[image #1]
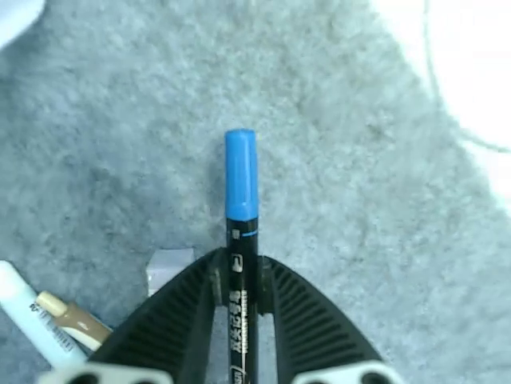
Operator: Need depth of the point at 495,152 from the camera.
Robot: 5.3 inches
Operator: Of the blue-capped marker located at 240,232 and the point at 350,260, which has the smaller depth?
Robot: the blue-capped marker located at 240,232
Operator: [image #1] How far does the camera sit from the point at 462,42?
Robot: 4.8 inches
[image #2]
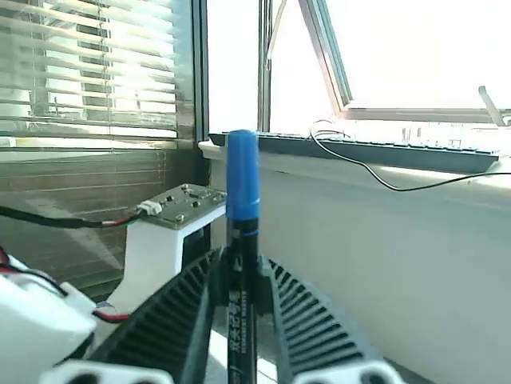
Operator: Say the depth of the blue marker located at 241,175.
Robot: 4.5 inches
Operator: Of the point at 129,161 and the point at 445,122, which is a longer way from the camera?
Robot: the point at 445,122
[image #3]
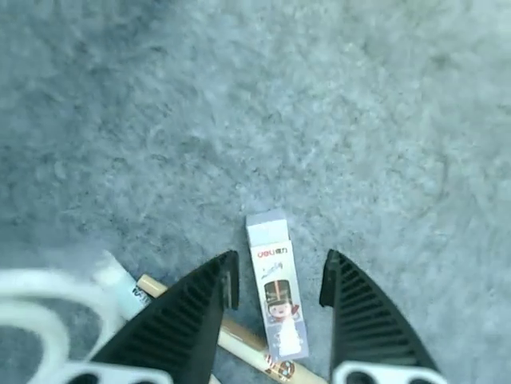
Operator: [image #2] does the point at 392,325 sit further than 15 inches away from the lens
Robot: yes
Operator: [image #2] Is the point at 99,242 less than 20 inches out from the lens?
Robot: no
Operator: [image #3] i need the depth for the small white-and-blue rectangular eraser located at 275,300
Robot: 5.6 inches
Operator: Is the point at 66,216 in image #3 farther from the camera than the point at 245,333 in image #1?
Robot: yes
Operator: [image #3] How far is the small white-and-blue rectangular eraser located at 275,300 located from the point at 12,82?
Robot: 5.2 inches
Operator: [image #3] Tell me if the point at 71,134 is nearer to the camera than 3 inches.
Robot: no
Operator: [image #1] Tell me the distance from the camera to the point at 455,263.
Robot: 5.9 inches
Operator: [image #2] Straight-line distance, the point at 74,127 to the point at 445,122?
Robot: 30.2 inches
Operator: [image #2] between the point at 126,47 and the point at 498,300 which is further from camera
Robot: the point at 126,47
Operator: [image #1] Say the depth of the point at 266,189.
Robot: 5.4 inches
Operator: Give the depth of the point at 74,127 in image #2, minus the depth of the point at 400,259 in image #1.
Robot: 18.0 inches
